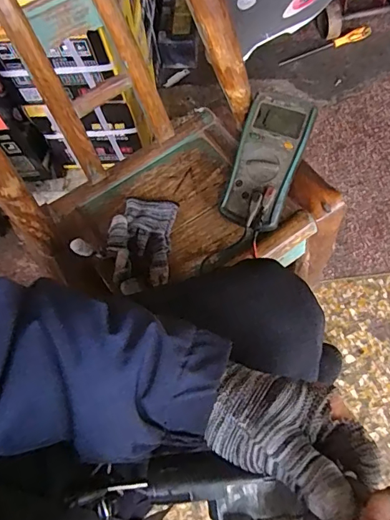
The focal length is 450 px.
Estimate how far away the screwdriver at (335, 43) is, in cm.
113.9
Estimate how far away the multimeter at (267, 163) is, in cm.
59.2
